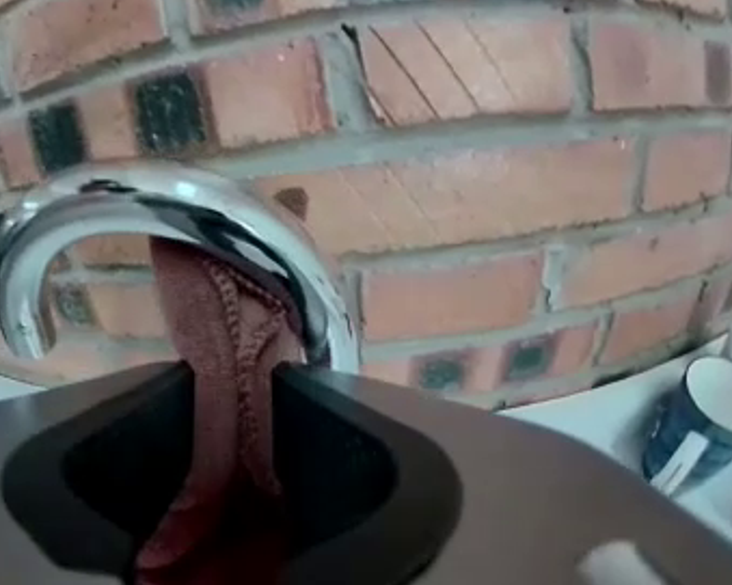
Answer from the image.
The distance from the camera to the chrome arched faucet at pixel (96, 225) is 6.9 cm.
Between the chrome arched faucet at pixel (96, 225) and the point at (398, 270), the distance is 15.5 cm.
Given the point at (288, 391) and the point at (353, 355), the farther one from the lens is the point at (353, 355).
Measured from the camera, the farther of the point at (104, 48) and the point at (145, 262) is the point at (145, 262).
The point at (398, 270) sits 19.3 cm from the camera.
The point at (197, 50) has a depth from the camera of 11.1 cm.
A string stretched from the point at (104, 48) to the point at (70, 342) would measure 23.3 cm.
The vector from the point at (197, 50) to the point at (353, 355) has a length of 15.5 cm.
